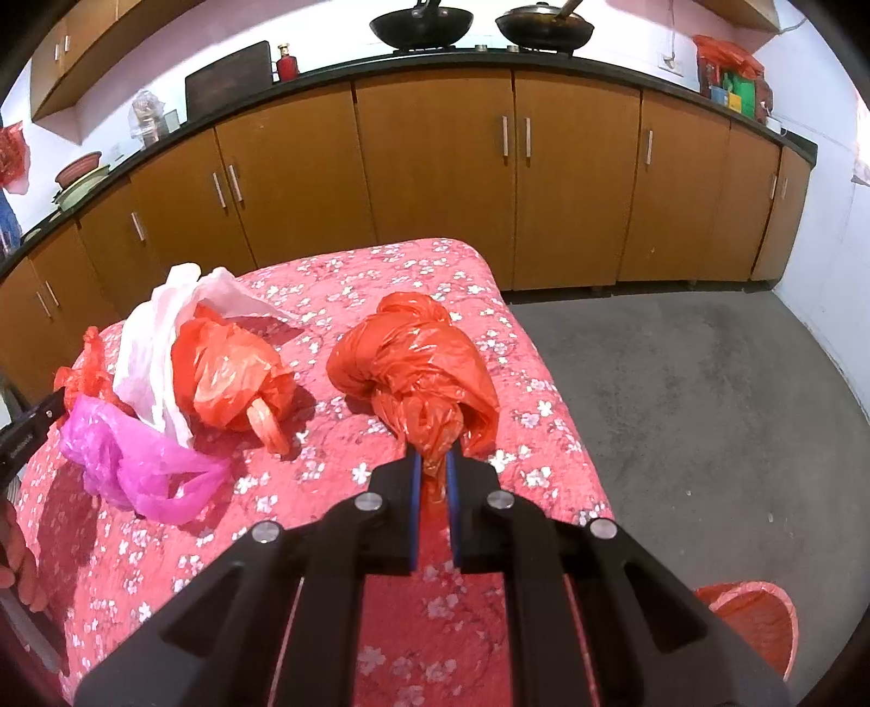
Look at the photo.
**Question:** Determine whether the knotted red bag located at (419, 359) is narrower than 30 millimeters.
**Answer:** no

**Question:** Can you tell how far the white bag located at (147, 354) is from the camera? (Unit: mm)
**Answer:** approximately 127 millimeters

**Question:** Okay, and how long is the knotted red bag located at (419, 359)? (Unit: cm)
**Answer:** approximately 7.7 centimeters

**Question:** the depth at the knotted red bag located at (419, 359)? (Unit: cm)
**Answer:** approximately 12.8 centimeters

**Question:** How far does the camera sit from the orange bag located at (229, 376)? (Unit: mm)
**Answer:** approximately 136 millimeters

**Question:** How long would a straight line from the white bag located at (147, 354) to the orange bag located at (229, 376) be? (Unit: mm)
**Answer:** approximately 55 millimeters

